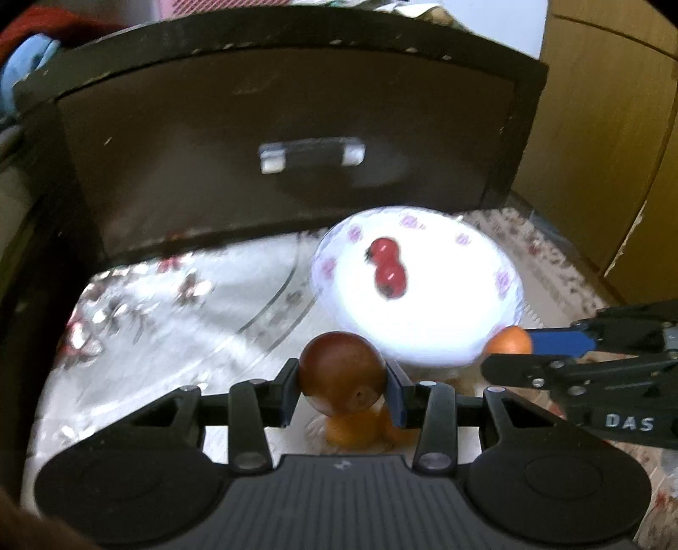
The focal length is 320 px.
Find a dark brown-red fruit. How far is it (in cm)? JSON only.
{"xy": [342, 371], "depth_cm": 12.4}
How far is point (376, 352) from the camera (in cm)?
13.4
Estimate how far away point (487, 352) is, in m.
0.166
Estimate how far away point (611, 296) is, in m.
0.569
